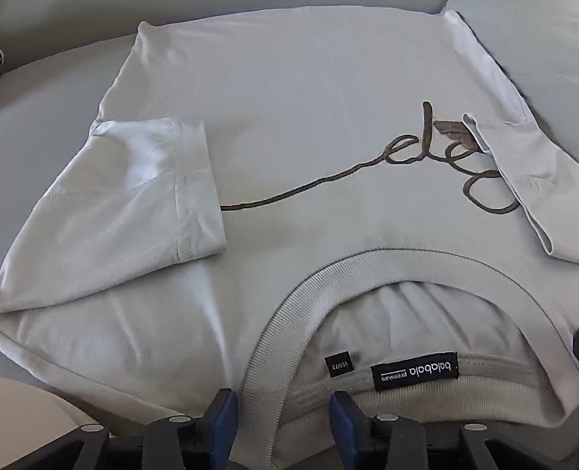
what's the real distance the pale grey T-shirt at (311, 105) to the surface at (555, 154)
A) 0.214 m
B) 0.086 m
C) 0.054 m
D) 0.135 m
A) 0.214 m

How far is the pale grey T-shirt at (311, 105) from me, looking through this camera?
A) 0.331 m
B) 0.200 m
A) 0.331 m

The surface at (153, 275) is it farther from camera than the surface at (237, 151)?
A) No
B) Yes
A) No

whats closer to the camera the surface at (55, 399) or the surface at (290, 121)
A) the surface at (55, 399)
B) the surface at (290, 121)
A) the surface at (55, 399)

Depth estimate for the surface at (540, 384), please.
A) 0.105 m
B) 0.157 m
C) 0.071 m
B) 0.157 m

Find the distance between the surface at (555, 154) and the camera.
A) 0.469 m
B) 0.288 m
B) 0.288 m

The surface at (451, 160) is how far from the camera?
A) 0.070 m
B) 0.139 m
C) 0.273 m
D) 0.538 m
C) 0.273 m

